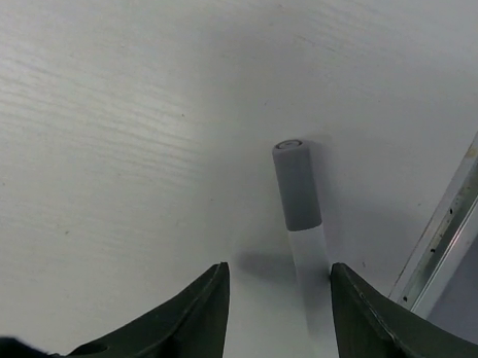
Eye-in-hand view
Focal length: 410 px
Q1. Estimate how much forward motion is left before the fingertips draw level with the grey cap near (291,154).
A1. It's 1.8 cm.

